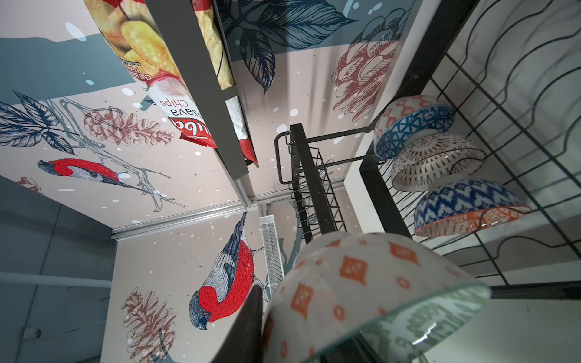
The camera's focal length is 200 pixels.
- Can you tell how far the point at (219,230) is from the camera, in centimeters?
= 82.4
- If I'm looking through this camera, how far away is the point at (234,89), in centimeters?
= 27.0
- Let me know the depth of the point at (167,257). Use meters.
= 0.779
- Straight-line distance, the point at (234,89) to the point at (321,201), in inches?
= 7.0
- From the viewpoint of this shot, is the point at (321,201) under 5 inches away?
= no
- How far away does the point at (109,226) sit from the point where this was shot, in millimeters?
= 781
